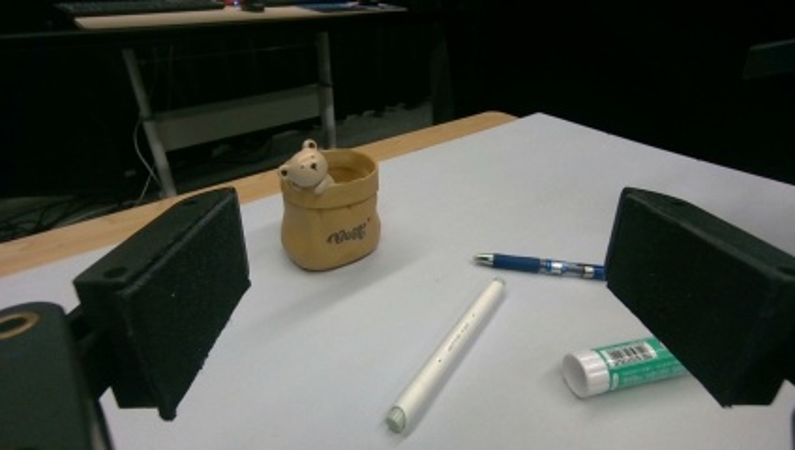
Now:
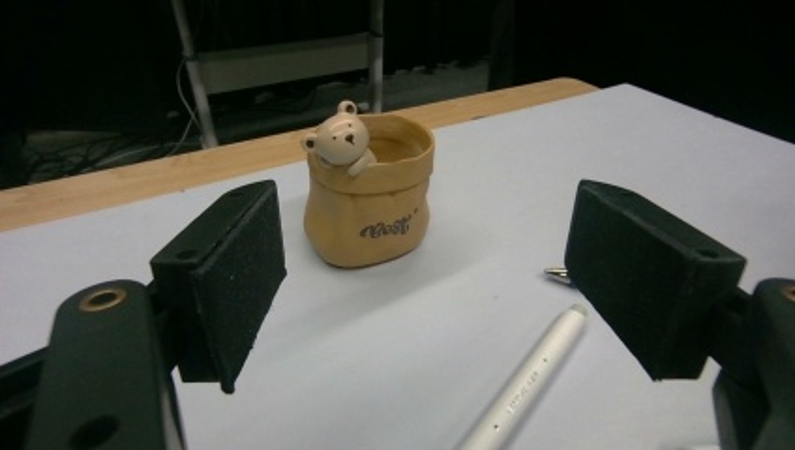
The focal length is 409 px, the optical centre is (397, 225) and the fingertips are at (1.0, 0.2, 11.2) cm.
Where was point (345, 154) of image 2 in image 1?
[311, 178]
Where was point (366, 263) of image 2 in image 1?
[334, 265]
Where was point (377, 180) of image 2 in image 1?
[337, 197]
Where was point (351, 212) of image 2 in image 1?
[319, 224]
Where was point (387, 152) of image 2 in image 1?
[342, 177]
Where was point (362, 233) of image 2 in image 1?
[329, 240]
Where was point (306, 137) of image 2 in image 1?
[281, 168]
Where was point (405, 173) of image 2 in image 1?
[358, 190]
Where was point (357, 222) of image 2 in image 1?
[324, 231]
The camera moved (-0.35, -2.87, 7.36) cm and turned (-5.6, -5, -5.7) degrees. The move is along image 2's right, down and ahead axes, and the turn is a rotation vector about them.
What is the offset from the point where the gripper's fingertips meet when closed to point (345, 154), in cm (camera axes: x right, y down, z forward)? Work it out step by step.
Match in image 1: (311, 178)
Lens distortion: small
With the camera's turn undone = (311, 178) rotated by (5.6, 5, 5.7) degrees = (354, 131)
Shift in y = 131 - 154 = -23 px
Pixels from centre = 131 - 225 = -94 px
Depth = (focal length · move down - pixels from centre · move ahead) / shift = (409 · (-2.87) - (-94) · 7.36) / (-23) = (-1173.83 - (-691.84)) / (-23) = -481.99 / (-23) = 21.0 cm
Right of the camera = (x - centre x) · depth / focal length = (345 - 397) · 21.0 / 409 = -2.7 cm
Down from the camera = (y - centre y) · depth / focal length = (154 - 225) · 21.0 / 409 = -3.6 cm
Offset = (right, down, depth) - fingertips = (-2.7, -3.6, 21.0) - (1.0, 0.2, 11.2) = (-3.7, -3.8, 9.8) cm
Between the fingers? no
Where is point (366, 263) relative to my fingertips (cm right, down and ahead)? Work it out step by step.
Match in image 1: (334, 265)
Lens distortion: small
With the camera's turn undone = (334, 265) rotated by (5.6, 5, 5.7) degrees = (369, 220)
Shift in y = 220 - 263 = -43 px
Pixels from centre = 220 - 225 = -5 px
Depth = (focal length · move down - pixels from centre · move ahead) / shift = (409 · (-2.87) - (-5) · 7.36) / (-43) = (-1173.83 - (-36.8)) / (-43) = -1137.03 / (-43) = 26.4 cm
Right of the camera = (x - centre x) · depth / focal length = (366 - 397) · 26.4 / 409 = -2.0 cm
Down from the camera = (y - centre y) · depth / focal length = (263 - 225) · 26.4 / 409 = 2.5 cm
Offset = (right, down, depth) - fingertips = (-2.0, 2.5, 26.4) - (1.0, 0.2, 11.2) = (-3.0, 2.3, 15.2) cm
Between the fingers? no
